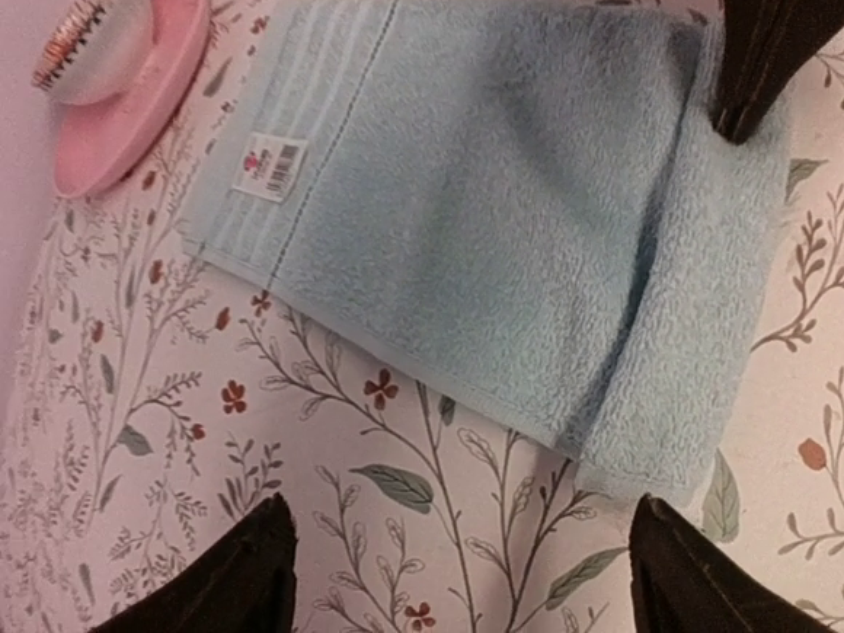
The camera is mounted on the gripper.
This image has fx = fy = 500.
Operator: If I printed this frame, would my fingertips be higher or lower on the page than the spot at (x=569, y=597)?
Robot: In the frame, the fingertips appear higher than the spot at (x=569, y=597).
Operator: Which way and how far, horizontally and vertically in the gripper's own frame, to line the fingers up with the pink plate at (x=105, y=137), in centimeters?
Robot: The in-plane displacement from the gripper axis to the pink plate at (x=105, y=137) amounts to 29.2 cm to the left and 5.1 cm up.
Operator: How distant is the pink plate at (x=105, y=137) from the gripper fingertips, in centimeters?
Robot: It's 40.5 cm.
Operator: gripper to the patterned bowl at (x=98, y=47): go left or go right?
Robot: Left, I think.
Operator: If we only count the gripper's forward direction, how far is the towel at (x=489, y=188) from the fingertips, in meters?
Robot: About 0.107 m along the axis.
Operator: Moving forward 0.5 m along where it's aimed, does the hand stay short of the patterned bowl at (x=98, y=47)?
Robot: No.
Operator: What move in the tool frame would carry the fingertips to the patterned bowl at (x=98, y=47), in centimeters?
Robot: You'd move 26.2 cm to the left, 12.2 cm up and 24.7 cm forward.
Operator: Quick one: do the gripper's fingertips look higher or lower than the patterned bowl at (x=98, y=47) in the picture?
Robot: The gripper's fingertips are lower in the picture.
